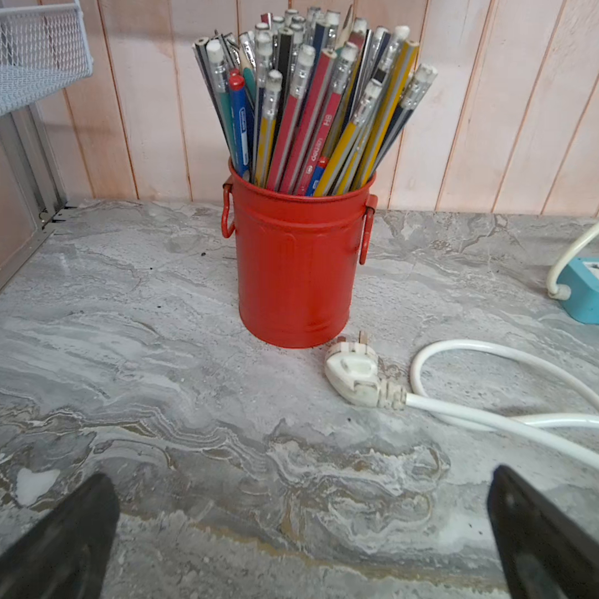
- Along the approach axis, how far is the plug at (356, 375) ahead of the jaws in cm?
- approx. 12.0 centimeters
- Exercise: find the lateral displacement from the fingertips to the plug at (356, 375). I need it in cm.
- 3.3 centimeters right
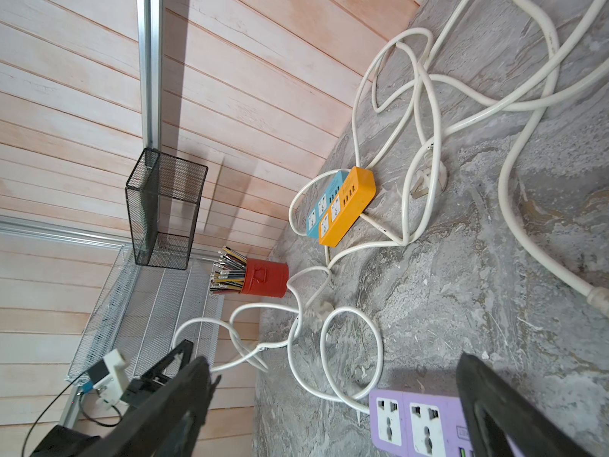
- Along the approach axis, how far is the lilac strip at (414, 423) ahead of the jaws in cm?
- approx. 7.1 centimeters
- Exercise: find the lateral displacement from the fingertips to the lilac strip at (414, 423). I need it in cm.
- 6.9 centimeters right
